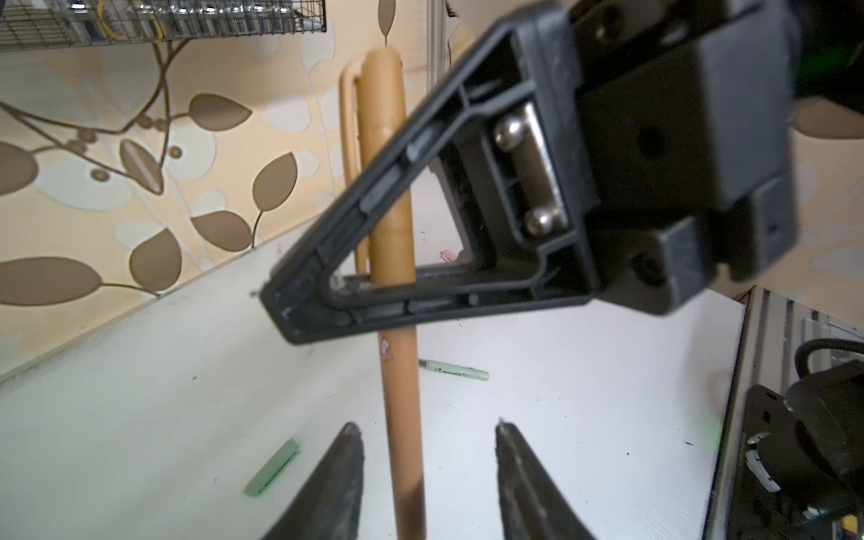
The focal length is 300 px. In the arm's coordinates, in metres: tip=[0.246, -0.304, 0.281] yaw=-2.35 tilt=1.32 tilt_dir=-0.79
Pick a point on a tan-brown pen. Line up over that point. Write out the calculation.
Tan-brown pen: at (397, 393)
Where the gripper would land: (429, 443)
Gap right in the picture ≈ -0.010 m
Gap up in the picture ≈ 0.007 m
Picture right, in the arm's axes = (cos(yaw), sin(yaw)) = (cos(-2.35), sin(-2.35)) = (-0.703, -0.711)
Picture up, in the arm's axes = (-sin(yaw), cos(yaw)) = (0.711, -0.703)
Move = gap right × picture right + gap up × picture up = -0.010 × (-0.703, -0.711) + 0.007 × (0.711, -0.703) = (0.012, 0.002) m
Target = tip + move = (0.246, -0.304) + (0.012, 0.002) = (0.258, -0.302) m
Length of the move = √(0.012² + 0.002²) = 0.012 m
Lined up already (within 0.02 m)? 0.012 < 0.02, so yes
